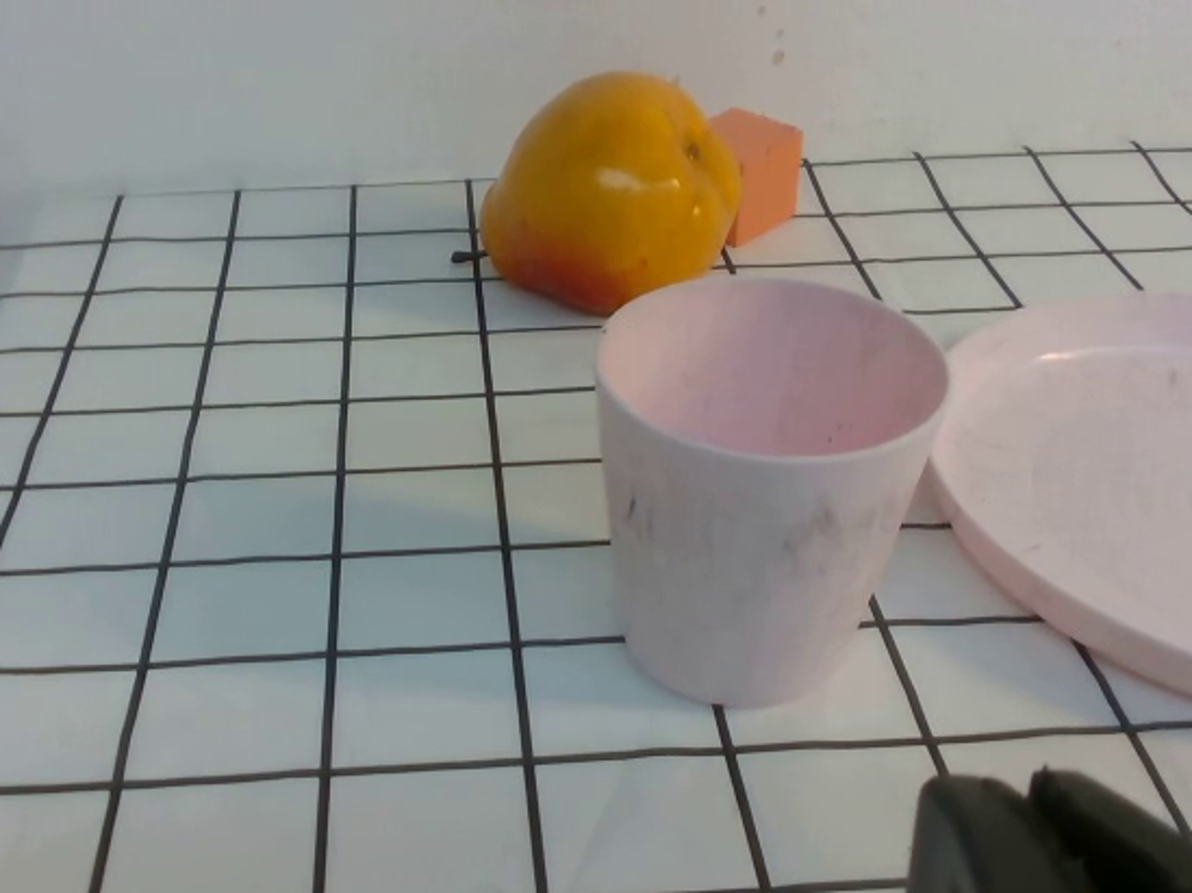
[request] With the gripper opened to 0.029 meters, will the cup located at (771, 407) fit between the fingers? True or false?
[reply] False
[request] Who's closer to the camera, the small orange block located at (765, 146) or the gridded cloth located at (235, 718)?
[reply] gridded cloth
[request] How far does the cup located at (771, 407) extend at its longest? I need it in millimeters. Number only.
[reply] 103
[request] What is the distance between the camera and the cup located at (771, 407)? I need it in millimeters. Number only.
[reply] 338
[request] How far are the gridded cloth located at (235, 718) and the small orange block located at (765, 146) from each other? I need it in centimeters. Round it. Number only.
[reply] 31
